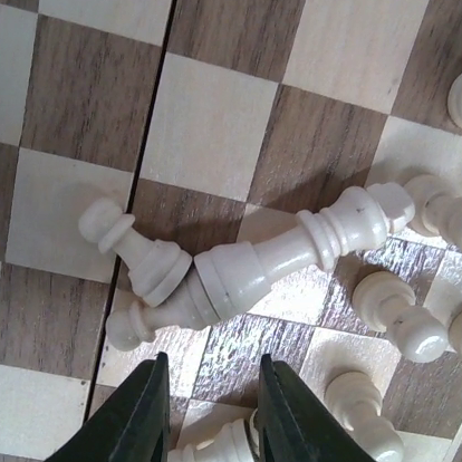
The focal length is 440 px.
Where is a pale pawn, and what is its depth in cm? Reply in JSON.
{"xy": [383, 300], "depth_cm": 11.4}
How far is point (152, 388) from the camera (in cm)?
7.5
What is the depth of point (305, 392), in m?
0.073
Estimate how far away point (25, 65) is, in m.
0.101
